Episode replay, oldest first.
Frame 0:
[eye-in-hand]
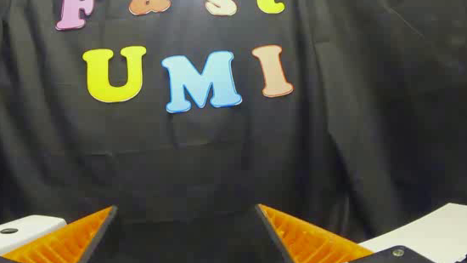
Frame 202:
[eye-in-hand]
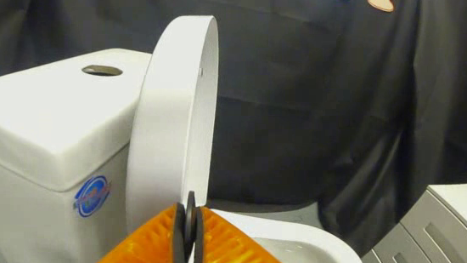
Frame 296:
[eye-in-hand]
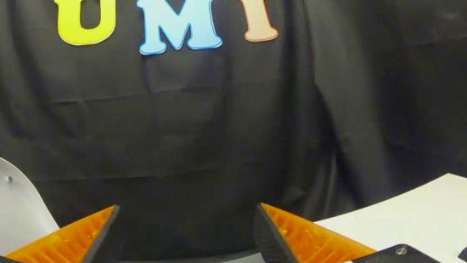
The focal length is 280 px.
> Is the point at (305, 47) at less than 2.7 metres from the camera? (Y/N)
Y.
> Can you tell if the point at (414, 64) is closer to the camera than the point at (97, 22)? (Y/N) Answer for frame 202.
N.
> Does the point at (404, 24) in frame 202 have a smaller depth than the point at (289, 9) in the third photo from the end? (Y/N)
Y.
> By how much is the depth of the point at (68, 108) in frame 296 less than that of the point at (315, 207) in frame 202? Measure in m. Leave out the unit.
0.26
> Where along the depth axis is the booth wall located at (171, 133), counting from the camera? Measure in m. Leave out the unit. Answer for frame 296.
1.09
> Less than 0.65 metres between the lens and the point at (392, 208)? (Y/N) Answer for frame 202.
N.
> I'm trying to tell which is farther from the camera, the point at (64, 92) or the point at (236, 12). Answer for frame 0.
point at (236, 12)
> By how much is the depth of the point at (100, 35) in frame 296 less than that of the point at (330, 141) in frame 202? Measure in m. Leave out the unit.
0.17
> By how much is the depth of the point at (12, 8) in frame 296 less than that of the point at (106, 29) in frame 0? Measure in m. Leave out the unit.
0.38
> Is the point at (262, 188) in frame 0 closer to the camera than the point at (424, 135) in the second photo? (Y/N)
N.
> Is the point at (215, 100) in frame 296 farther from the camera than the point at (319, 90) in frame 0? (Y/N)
N.
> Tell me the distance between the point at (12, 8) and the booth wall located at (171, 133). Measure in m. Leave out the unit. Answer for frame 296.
1.06
